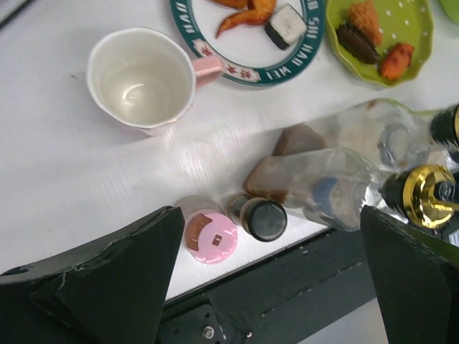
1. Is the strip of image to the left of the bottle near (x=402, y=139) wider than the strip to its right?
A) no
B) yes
B) yes
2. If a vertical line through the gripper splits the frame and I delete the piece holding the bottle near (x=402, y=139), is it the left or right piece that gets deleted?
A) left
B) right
B) right
